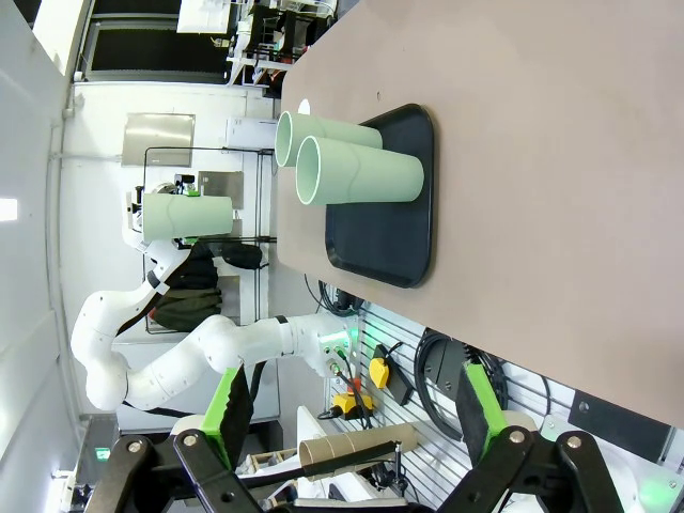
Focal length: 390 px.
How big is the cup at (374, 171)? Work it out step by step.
Actual size ≈ 17.1 cm
Opposite edges: (296, 171), (422, 171)
Apparent size = 422 - 296 = 126 px
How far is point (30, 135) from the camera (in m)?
2.655
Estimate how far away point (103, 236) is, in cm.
374.2
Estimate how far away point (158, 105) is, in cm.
378.2
